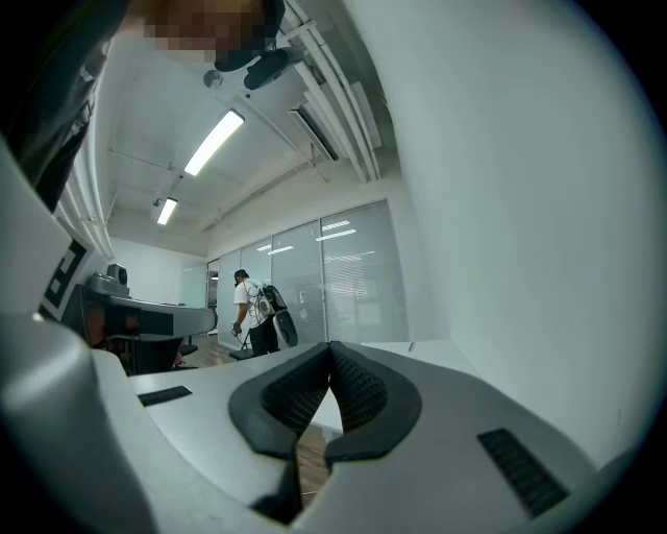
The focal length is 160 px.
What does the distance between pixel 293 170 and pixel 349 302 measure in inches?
107.11

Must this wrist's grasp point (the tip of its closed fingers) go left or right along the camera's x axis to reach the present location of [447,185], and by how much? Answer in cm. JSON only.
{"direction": "right", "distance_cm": 53.0}

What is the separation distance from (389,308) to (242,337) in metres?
3.08

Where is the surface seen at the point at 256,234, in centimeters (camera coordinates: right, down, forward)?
(-159.9, -64.4, 319.6)

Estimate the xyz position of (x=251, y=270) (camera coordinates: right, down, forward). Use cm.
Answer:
(-165.5, 14.2, 309.1)

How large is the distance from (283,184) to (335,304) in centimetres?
267.2

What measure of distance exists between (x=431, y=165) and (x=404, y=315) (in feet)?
5.25

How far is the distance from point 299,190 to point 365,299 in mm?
2307

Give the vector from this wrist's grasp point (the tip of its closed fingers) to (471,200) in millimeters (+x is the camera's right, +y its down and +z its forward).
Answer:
(478, -264, 295)

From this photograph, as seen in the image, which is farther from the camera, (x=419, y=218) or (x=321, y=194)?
(x=321, y=194)

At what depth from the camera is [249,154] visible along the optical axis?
2212mm

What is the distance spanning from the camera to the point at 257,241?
123.94 inches

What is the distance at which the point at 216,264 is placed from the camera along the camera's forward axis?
3.98 m

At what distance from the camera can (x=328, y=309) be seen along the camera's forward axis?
2197mm

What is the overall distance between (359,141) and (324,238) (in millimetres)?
1407

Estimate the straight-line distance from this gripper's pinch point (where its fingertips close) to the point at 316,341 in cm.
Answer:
236.8

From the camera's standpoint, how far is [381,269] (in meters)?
1.95

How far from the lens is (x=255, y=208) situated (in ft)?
11.19

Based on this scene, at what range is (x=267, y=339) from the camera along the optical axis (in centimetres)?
172.6

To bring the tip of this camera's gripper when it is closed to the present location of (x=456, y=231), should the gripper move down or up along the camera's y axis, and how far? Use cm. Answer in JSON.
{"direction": "up", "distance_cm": 20.2}

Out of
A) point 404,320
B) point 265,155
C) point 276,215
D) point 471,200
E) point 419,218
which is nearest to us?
point 471,200

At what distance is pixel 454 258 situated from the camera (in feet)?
2.25

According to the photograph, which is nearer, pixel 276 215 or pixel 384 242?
pixel 384 242

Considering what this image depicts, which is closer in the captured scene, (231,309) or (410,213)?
(410,213)

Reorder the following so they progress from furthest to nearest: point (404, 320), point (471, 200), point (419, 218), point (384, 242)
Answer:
1. point (384, 242)
2. point (404, 320)
3. point (419, 218)
4. point (471, 200)

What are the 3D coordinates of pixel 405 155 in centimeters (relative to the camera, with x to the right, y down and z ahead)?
(70.8, -101.7, 123.0)

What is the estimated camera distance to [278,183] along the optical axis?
3.15 m
